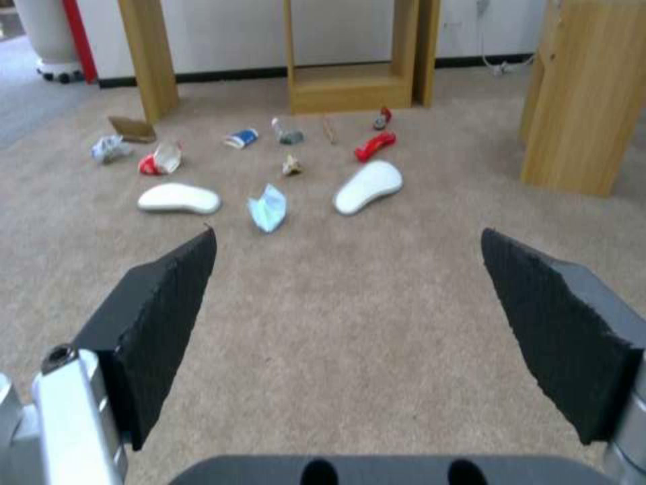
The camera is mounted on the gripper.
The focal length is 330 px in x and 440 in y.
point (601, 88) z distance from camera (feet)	3
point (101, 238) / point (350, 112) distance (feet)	4
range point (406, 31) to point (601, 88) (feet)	3
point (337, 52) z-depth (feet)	7
